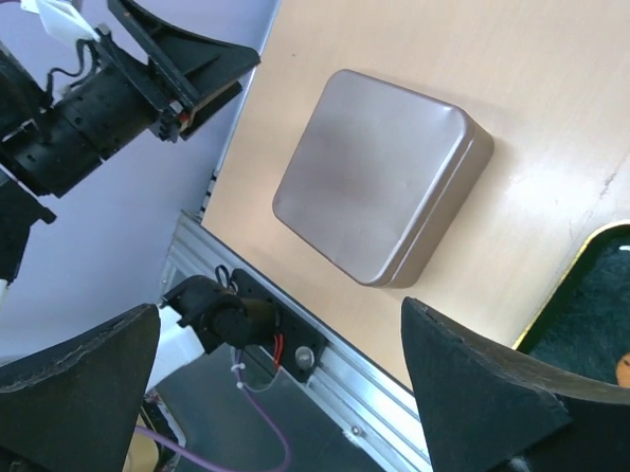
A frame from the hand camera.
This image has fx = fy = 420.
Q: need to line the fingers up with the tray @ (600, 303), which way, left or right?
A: Right
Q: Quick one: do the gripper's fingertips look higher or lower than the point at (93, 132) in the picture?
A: Lower
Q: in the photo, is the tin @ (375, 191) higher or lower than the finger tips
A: Higher
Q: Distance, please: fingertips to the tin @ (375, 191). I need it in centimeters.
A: 28.4 cm
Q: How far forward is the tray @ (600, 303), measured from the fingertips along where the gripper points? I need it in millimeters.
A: 101 mm
